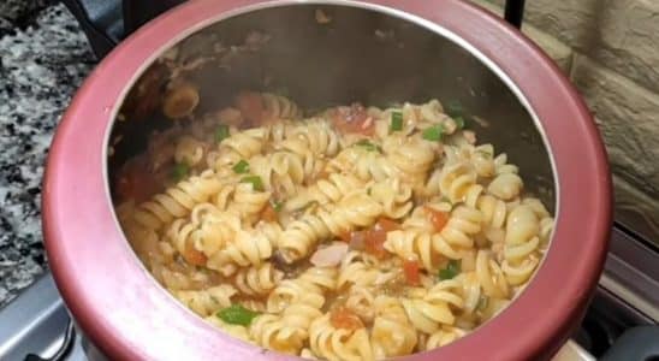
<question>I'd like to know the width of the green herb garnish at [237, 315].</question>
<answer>about 0.8 centimeters</answer>
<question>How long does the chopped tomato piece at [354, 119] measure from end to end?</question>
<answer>about 2.1 centimeters</answer>
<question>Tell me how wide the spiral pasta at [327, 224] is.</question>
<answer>about 1.4 centimeters</answer>
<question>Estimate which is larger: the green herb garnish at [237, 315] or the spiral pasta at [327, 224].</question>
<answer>the spiral pasta</answer>
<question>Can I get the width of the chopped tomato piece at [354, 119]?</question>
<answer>about 1.4 centimeters</answer>
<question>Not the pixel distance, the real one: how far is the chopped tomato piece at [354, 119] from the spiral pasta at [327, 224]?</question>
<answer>about 7.7 centimeters</answer>
